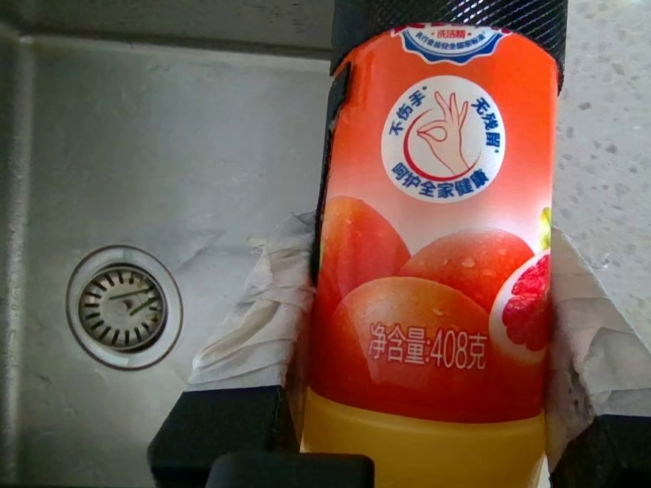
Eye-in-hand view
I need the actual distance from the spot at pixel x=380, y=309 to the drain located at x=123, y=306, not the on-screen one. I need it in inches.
16.1 in
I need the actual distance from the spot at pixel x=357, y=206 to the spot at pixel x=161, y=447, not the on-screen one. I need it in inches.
2.3 in
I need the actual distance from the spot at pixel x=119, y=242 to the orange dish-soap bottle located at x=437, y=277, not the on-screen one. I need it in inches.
16.3 in
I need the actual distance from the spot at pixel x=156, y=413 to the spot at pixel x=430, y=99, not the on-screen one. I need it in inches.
17.4 in
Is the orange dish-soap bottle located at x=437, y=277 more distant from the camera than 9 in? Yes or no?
No
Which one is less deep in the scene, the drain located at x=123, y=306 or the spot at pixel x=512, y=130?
The spot at pixel x=512, y=130
